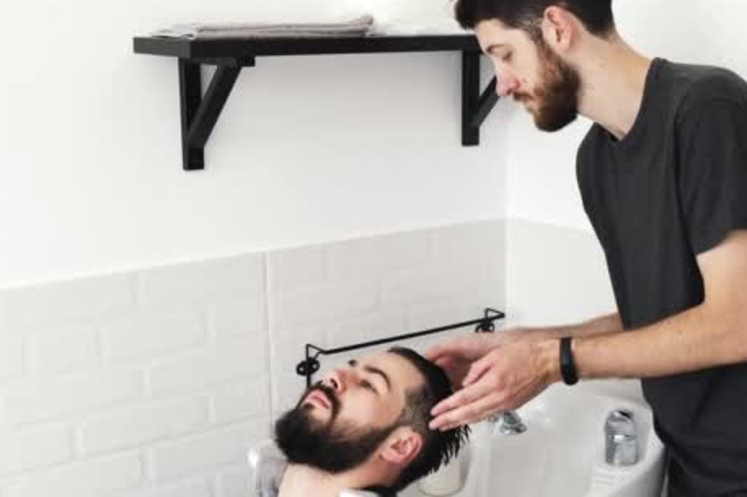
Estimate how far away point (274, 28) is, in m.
1.849
